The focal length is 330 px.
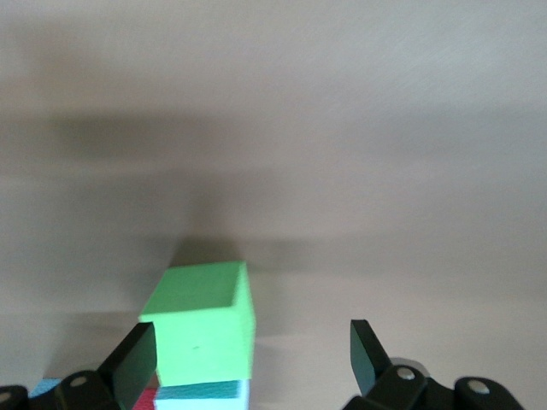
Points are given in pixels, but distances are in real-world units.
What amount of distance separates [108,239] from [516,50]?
1.032ft

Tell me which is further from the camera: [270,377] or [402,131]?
[270,377]

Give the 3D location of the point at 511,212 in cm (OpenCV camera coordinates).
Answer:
(18.0, 0.5, 24.9)

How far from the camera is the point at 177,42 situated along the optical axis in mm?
211

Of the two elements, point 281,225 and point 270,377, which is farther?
point 270,377

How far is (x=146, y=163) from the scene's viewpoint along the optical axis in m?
0.234

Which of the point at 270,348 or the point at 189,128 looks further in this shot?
the point at 270,348

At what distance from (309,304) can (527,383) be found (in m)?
0.223

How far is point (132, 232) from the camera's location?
0.827 feet

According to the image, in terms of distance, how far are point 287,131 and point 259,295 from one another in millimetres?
135

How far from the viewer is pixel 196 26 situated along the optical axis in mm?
208

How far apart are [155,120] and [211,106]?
1.59 inches

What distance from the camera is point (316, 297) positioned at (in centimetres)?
27.5

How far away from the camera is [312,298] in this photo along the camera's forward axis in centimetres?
27.5

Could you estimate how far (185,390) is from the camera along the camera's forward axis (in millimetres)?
241

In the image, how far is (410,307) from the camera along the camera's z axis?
0.278 meters

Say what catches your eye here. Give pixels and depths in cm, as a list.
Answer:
- green block (205, 329): 20.8 cm

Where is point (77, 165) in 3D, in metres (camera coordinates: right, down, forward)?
(-0.143, -0.030, 0.236)
